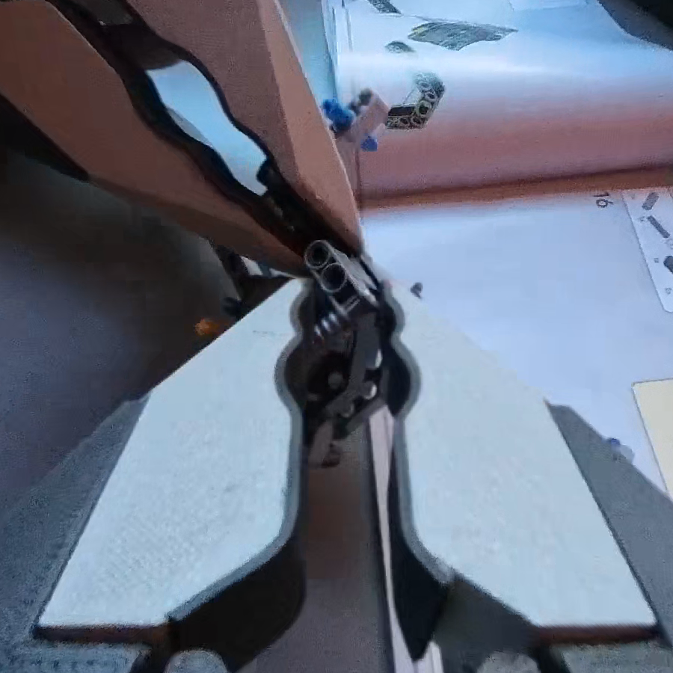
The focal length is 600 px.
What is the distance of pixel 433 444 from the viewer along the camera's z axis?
87mm

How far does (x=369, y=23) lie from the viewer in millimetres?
257

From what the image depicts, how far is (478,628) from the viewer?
6.7cm

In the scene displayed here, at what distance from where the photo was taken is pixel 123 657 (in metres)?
0.061

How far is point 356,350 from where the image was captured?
14.6 cm

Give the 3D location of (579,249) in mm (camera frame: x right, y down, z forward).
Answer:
(90, -31, 218)

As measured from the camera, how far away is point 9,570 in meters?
0.070

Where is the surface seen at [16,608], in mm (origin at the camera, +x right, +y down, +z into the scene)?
(-34, 29, 65)

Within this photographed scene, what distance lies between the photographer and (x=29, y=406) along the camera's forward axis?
0.681 ft

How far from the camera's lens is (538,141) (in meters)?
0.218

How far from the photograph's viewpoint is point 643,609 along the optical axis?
0.212 feet
